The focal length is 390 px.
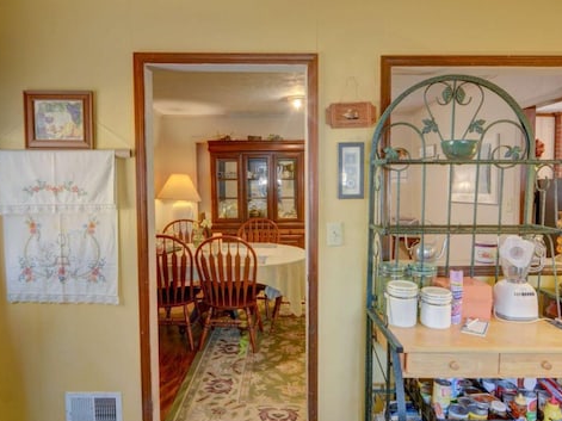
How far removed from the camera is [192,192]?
4.66 metres

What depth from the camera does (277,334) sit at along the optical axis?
3439 mm

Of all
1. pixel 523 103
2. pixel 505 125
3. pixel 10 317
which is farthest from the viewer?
pixel 505 125

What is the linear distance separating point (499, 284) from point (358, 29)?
132 centimetres

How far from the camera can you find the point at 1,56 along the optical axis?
183 cm

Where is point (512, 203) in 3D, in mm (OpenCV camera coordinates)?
(1732, -52, 2989)

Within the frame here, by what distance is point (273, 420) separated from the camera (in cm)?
226

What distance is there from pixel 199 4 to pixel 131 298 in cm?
145

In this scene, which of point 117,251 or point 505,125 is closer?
point 117,251

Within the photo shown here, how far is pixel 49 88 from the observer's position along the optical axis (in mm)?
1835

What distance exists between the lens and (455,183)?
13.3 ft

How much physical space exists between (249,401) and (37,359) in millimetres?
1244

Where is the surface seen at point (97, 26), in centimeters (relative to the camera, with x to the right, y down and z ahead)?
(-87, -87, 183)

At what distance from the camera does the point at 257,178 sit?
4789 millimetres

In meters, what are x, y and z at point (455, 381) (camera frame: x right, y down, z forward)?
(0.71, 0.70, 1.61)

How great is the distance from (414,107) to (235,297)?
313 centimetres

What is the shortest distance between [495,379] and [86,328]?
1894 mm

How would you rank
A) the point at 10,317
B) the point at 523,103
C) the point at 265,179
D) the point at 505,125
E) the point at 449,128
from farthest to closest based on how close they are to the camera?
the point at 265,179
the point at 449,128
the point at 505,125
the point at 523,103
the point at 10,317

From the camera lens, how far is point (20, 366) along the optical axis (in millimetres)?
1908

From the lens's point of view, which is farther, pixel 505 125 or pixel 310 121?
pixel 505 125

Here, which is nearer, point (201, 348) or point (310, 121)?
point (310, 121)

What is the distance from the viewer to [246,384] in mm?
2640

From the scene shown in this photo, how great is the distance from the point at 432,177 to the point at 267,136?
79.9 inches
